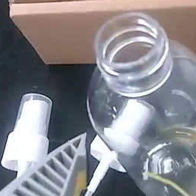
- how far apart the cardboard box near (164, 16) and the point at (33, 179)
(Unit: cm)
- 10.9 cm.
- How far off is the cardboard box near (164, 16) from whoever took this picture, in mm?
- 174 mm.
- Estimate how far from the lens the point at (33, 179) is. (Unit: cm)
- 10.8 cm.
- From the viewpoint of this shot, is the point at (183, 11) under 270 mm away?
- Yes.
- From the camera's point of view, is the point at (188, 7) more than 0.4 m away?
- No.
